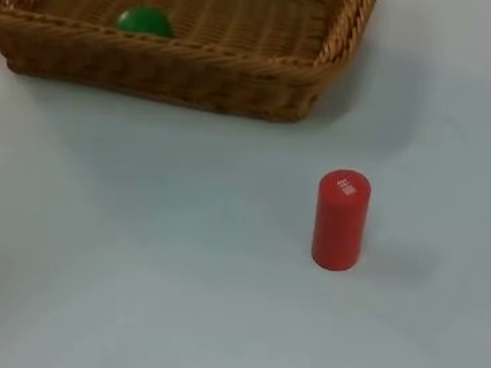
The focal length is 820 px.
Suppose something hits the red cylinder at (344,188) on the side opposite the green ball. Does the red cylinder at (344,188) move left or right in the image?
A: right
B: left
B: left
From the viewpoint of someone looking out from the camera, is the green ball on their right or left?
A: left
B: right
A: left
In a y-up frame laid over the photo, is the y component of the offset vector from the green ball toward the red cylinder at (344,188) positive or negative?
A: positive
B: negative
B: negative
